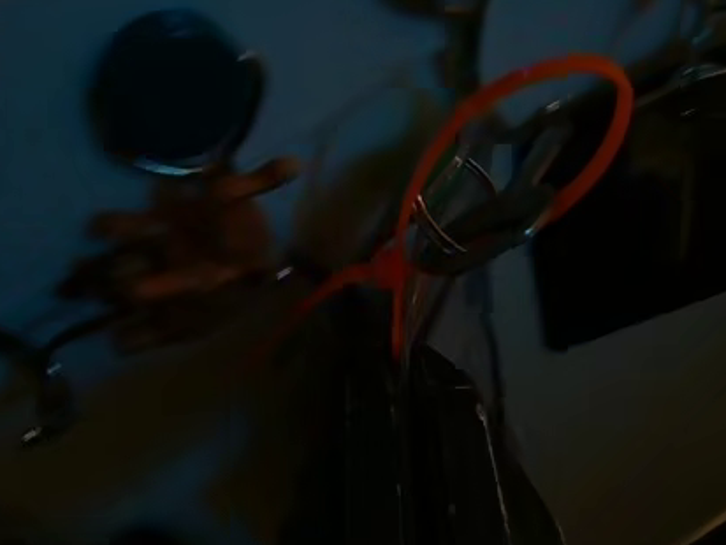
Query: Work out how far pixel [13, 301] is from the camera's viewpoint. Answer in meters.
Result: 0.088 m
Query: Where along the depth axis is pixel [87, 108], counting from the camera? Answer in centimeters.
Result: 8.3 cm
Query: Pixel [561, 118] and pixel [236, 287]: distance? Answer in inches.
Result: 2.4 in
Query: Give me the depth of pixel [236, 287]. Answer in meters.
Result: 0.102 m
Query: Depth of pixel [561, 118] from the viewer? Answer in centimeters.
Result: 11.8 cm
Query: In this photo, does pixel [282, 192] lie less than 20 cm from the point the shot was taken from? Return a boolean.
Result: True
